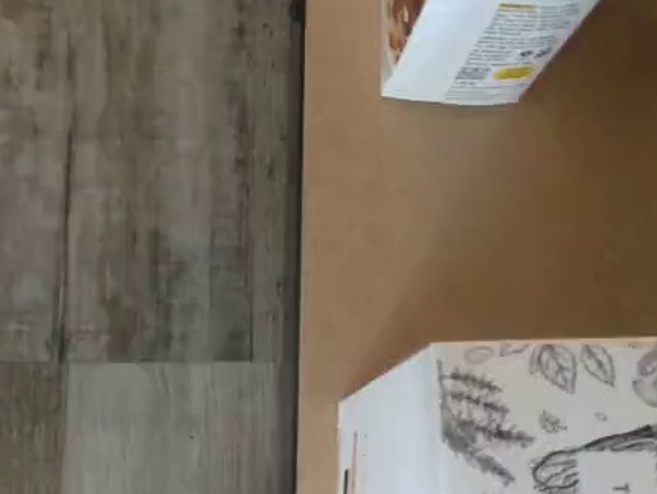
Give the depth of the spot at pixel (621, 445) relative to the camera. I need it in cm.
~17.0 cm
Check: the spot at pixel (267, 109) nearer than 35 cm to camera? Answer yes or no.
no
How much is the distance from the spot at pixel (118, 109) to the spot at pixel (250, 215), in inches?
~3.3 in
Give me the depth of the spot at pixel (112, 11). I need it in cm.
~45.7 cm
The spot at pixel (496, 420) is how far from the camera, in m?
~0.171 m
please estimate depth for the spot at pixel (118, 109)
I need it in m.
~0.446 m
